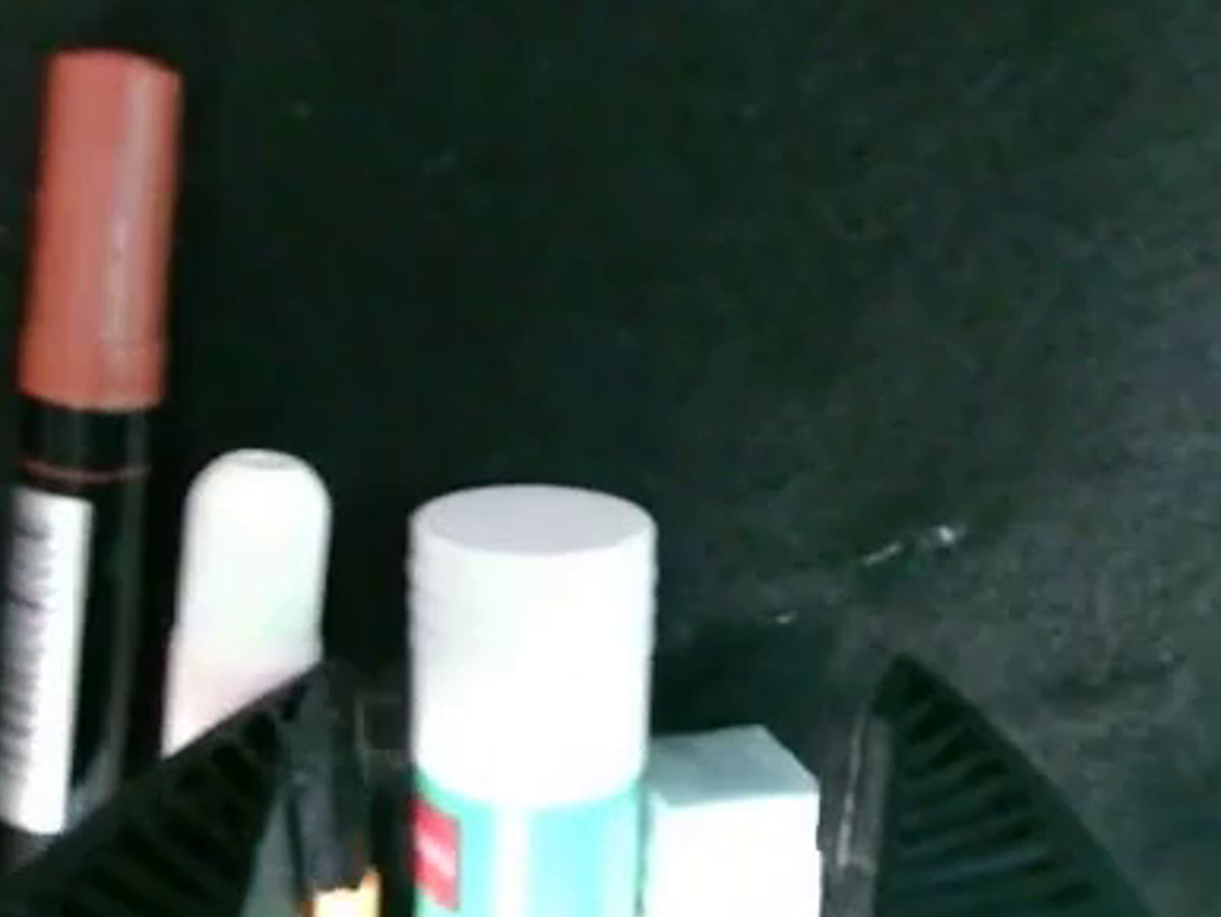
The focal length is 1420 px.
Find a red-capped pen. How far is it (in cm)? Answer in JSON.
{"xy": [93, 371], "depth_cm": 11.8}
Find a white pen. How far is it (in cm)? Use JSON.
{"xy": [248, 573], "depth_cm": 12.9}
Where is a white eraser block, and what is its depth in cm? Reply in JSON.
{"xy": [725, 912], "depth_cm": 14.0}
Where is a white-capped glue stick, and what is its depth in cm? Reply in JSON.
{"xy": [529, 690], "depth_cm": 12.4}
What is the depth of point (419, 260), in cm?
13.1
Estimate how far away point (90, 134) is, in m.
0.12
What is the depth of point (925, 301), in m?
0.14
